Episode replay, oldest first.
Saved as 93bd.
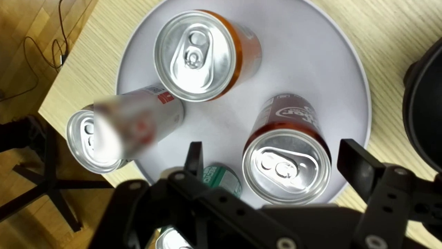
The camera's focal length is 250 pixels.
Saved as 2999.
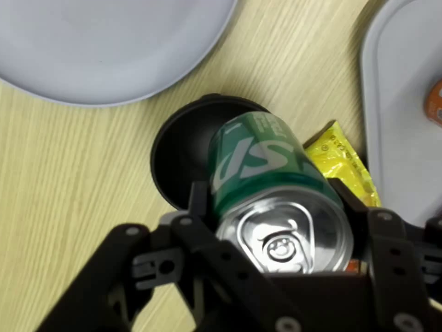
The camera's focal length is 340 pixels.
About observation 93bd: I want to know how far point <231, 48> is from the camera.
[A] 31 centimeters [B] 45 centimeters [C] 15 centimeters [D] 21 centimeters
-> C
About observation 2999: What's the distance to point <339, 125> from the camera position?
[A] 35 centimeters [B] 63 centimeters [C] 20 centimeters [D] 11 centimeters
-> A
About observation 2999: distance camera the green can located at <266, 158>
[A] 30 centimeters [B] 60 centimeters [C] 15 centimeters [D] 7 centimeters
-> C
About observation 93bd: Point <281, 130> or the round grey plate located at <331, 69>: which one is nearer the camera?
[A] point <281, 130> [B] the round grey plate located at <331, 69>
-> A
